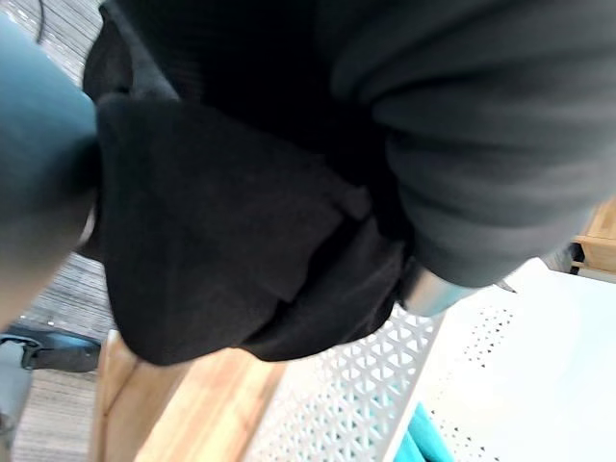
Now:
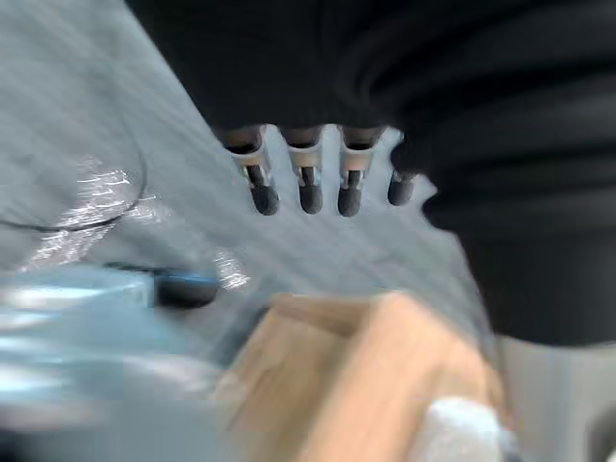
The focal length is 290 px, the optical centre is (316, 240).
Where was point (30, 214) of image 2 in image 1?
out of view
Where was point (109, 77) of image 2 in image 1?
out of view
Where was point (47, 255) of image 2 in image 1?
out of view
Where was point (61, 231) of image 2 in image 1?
out of view
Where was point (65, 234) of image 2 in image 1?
out of view
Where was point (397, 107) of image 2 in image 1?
on the gripper
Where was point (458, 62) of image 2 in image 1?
on the gripper
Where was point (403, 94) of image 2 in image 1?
on the gripper
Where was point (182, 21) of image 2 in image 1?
on the gripper
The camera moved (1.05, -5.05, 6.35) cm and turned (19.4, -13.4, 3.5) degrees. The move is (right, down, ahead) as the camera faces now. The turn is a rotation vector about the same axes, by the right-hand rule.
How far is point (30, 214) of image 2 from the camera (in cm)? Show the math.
Same point in image 1: out of view, so can't triangulate
Estimated depth: about 51.1 cm
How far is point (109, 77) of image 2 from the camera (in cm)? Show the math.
Same point in image 1: out of view, so can't triangulate
Estimated depth: about 62.0 cm
